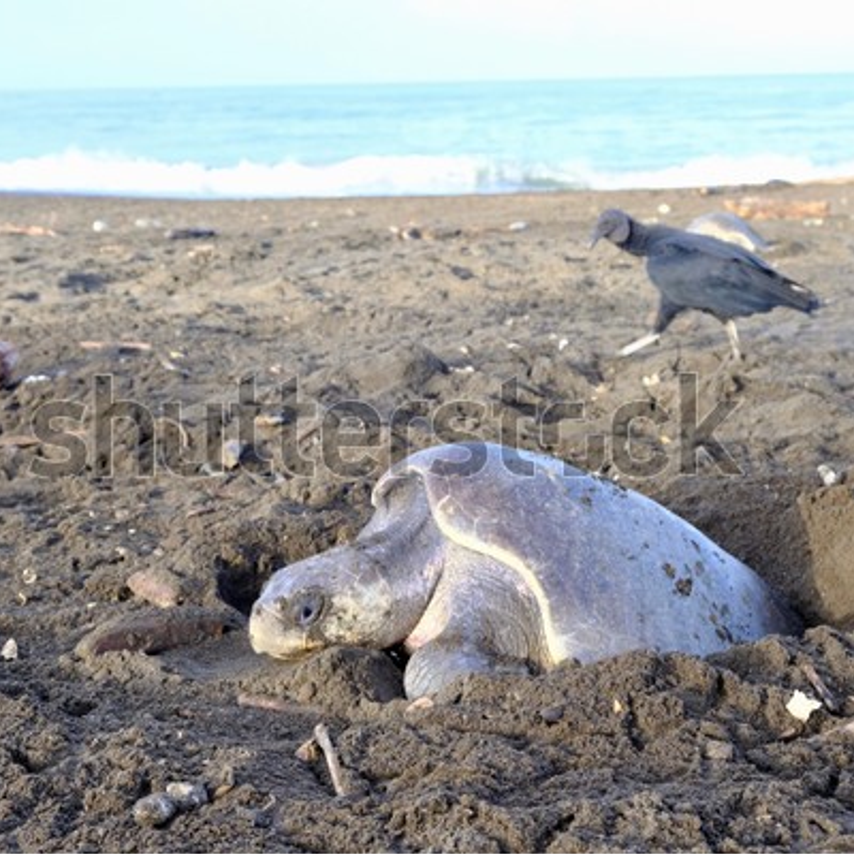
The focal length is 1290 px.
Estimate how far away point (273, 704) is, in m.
2.850
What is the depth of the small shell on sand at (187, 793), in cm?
233.4
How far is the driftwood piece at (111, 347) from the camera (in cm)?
616.4
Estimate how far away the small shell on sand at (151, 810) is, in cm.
226.7
